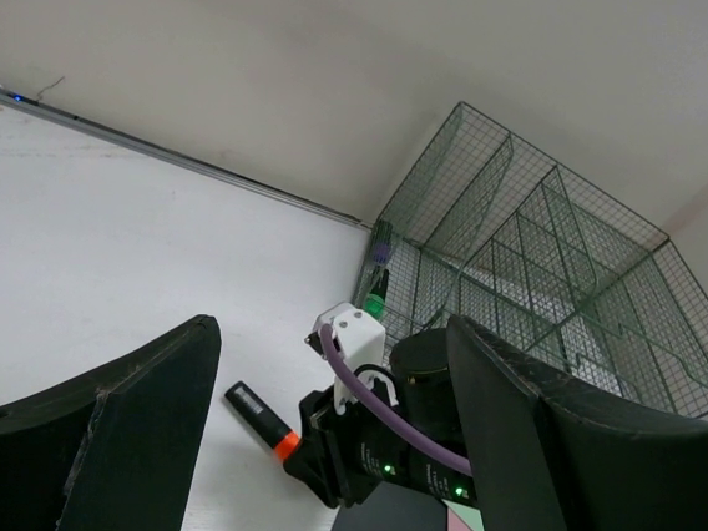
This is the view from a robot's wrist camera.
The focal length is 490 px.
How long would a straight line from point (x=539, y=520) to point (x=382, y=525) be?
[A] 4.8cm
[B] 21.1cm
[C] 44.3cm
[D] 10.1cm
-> C
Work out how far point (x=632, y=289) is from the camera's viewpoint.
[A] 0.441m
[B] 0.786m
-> B
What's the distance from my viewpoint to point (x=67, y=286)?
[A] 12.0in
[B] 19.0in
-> B
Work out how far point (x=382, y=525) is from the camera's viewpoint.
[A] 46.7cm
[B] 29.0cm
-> A
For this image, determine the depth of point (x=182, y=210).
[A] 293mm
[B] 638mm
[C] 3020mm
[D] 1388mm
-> B
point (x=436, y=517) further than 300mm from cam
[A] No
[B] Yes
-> B
